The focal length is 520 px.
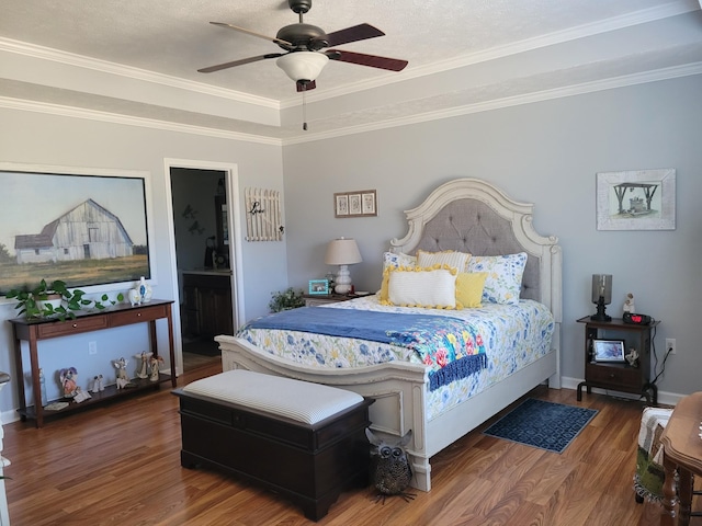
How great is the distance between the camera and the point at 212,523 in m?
2.46

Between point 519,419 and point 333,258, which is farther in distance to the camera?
point 333,258

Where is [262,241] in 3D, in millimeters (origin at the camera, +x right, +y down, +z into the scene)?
(-980, -238, 5809)

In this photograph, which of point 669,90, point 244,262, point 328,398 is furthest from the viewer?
point 244,262

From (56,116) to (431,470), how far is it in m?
3.77

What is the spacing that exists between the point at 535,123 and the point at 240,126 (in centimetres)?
273

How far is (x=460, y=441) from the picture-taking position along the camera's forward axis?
3311 millimetres

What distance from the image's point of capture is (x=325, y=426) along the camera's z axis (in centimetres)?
245

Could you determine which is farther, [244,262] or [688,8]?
[244,262]

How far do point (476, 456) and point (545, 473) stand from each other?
0.40m

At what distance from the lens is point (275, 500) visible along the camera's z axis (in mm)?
2660

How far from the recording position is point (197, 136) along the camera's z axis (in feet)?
16.8

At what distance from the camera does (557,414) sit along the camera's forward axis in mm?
3664

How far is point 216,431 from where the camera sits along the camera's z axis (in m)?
2.86

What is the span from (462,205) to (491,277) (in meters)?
0.82

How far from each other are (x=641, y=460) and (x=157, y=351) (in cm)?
391

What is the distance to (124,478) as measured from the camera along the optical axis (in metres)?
2.95

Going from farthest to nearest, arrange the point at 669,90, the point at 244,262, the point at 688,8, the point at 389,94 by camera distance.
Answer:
the point at 244,262 → the point at 389,94 → the point at 669,90 → the point at 688,8

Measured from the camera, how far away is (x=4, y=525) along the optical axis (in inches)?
79.7

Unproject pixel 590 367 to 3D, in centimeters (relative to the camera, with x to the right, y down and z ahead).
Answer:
(175, 76, 381)

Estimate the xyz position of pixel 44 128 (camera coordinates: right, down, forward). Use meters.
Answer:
(-2.36, -1.03, 4.03)

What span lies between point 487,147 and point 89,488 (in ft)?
12.5

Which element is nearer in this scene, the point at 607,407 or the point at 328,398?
the point at 328,398
